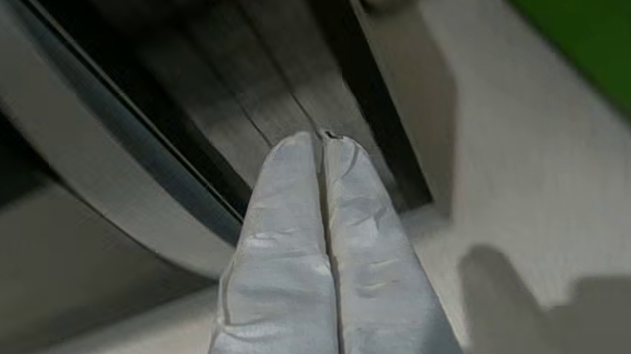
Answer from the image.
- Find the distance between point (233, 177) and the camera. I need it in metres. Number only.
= 0.253
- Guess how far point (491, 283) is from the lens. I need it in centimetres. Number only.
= 32.4
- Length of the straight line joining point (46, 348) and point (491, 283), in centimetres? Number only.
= 30.7
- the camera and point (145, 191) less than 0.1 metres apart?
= no
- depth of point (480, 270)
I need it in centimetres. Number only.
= 33.1
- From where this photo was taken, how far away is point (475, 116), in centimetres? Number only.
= 39.4
